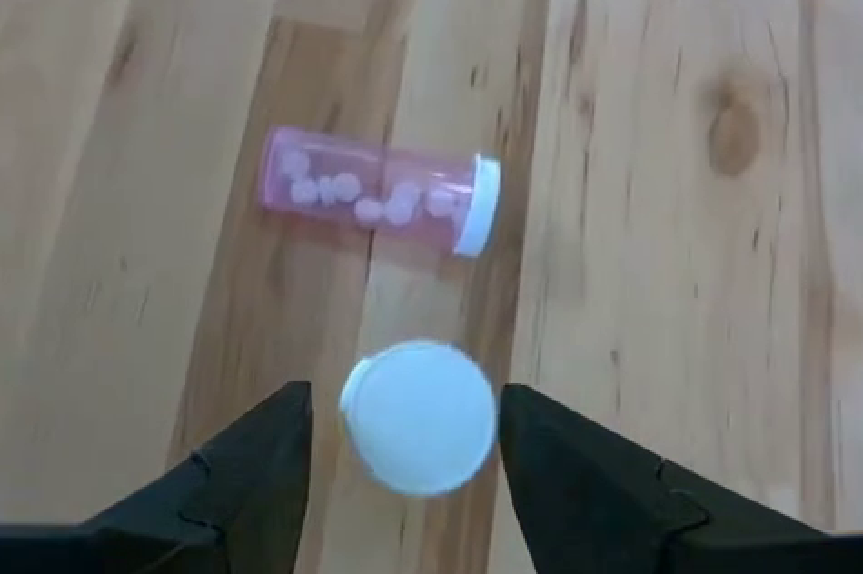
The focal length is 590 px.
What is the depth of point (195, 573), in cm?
4.7
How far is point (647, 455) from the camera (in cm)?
7.8
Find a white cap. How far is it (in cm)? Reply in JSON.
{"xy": [418, 404], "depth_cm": 10.2}
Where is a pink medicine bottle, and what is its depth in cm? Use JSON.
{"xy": [353, 184], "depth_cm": 16.9}
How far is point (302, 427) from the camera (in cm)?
8.8
